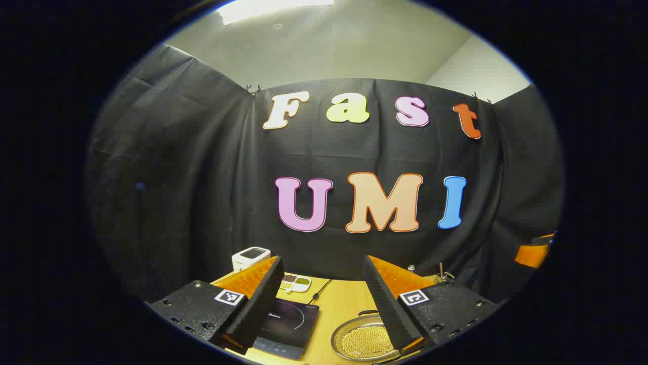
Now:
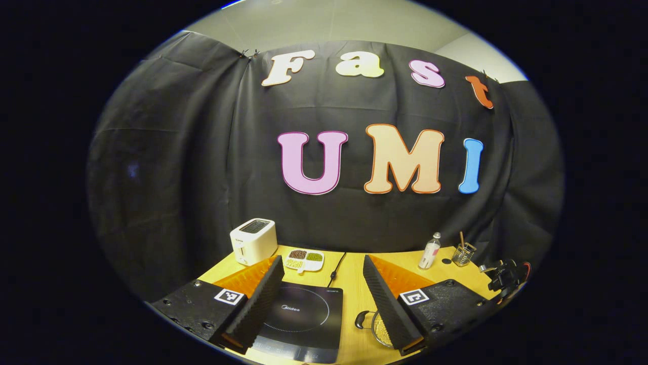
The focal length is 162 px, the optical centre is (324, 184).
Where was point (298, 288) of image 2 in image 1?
[283, 303]
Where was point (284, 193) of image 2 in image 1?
[280, 228]
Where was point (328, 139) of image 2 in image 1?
[316, 186]
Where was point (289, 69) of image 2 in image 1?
[287, 112]
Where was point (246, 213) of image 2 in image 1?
[246, 242]
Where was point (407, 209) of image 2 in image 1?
[386, 244]
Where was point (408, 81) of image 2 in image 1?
[392, 123]
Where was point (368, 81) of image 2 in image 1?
[354, 127]
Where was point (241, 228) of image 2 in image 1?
[241, 253]
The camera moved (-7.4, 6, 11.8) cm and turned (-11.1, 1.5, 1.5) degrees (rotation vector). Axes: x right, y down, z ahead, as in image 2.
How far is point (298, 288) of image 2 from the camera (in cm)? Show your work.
Match in image 1: (283, 303)
Lens distortion: too large to triangulate
Depth by eye ≈ 38.5 cm
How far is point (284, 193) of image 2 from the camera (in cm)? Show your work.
Match in image 1: (280, 228)
Lens distortion: too large to triangulate
Depth by eye ≈ 72.4 cm
